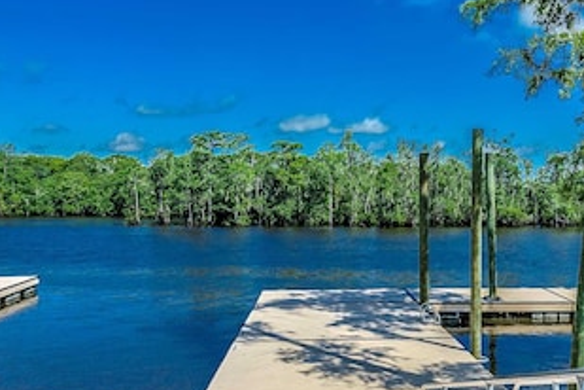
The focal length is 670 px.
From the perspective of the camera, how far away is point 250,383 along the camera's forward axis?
881 centimetres

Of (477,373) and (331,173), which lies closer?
(477,373)

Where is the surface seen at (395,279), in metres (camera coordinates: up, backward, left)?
(-3.32, -26.21, -4.15)

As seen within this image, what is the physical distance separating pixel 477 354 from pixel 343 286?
11845 mm

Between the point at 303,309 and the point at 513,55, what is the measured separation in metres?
8.27

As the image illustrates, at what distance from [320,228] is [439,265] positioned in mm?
34563

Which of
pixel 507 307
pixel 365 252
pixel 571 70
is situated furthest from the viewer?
pixel 365 252

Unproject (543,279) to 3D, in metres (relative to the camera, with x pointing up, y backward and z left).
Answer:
(-3.36, -25.94, -10.05)

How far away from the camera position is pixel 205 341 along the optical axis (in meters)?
16.2

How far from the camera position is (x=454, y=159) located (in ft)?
242

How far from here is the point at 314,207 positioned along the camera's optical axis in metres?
69.0

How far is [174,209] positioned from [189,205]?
3067 mm

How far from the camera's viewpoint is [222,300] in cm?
2228

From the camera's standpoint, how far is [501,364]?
1346cm

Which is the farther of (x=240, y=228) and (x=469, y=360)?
(x=240, y=228)

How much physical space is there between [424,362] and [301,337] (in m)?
2.66

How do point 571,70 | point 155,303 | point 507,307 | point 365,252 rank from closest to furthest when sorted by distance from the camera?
point 571,70
point 507,307
point 155,303
point 365,252

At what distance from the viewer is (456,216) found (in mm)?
68328

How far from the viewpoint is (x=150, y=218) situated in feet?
260

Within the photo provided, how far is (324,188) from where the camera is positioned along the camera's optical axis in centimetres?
6874

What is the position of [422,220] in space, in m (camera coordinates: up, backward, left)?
(-0.61, -15.84, -3.15)

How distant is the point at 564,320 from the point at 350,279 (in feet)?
35.4
